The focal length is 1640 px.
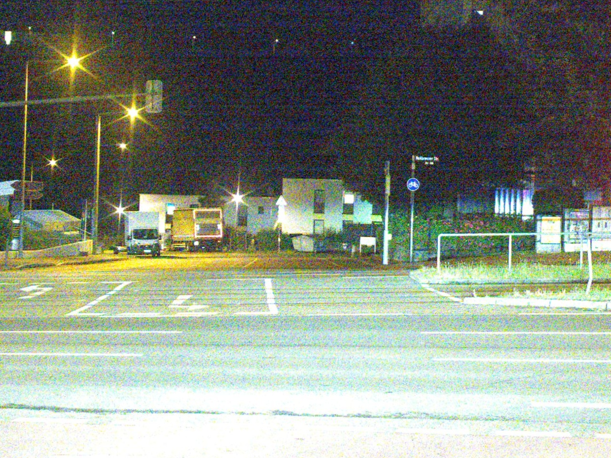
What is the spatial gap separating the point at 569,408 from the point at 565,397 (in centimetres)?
78

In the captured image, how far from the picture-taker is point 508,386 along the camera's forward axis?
14.8 m

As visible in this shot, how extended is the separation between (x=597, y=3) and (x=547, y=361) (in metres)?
37.8

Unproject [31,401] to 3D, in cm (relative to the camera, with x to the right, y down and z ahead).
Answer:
(-221, 138, 1329)

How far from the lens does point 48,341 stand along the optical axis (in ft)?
63.2

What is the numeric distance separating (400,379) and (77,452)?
537 centimetres

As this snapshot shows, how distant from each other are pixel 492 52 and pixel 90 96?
1515 centimetres

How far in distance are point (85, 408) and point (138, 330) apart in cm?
765

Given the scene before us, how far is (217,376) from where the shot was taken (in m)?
15.3

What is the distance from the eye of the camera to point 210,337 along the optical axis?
1995cm

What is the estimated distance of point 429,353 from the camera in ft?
58.5

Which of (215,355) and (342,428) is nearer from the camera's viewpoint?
(342,428)

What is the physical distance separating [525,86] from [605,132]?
2970mm

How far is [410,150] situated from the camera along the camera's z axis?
58.9 m

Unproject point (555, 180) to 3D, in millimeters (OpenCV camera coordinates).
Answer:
(9638, -1870, 63050)

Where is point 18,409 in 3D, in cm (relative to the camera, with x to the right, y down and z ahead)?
(-223, 140, 1286)

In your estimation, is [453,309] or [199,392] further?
[453,309]

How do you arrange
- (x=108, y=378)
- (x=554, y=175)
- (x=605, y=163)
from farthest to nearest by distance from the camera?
(x=554, y=175), (x=605, y=163), (x=108, y=378)

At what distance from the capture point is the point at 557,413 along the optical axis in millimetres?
12994

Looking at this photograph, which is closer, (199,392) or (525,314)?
(199,392)

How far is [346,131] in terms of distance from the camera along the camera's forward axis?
79732mm

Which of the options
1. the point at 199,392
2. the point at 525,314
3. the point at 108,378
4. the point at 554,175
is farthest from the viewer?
the point at 554,175

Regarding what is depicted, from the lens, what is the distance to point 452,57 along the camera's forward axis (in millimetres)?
58401
